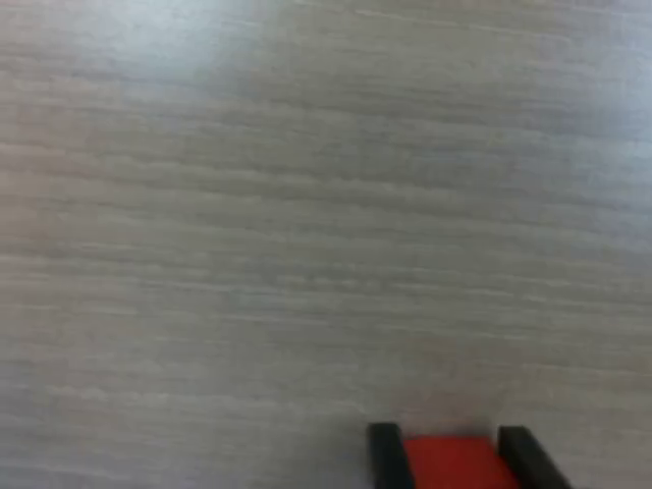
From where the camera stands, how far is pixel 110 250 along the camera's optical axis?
0.159m

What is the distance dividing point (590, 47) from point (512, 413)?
96mm

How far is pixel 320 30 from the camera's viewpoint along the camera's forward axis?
154mm

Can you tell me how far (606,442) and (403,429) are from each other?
5.5 centimetres

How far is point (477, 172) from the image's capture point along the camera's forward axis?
0.160 meters

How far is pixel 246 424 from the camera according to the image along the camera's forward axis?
0.165 meters

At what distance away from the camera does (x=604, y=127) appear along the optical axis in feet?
0.523

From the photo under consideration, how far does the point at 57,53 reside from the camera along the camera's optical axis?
0.502 ft

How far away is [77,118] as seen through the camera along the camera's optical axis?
155 millimetres

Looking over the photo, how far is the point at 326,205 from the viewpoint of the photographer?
0.159 m

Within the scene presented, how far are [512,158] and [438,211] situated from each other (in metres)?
0.023

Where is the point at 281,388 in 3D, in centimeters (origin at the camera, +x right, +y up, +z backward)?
(-1.1, -3.8, -16.4)

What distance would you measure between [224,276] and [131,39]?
6.2 cm

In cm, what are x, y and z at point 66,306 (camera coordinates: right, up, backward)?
(-6.6, -1.5, -16.0)

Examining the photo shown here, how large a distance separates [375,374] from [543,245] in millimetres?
55

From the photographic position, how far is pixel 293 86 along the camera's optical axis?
15.6cm

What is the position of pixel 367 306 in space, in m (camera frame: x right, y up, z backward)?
(0.011, -0.016, -0.163)

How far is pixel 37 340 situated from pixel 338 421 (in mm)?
81
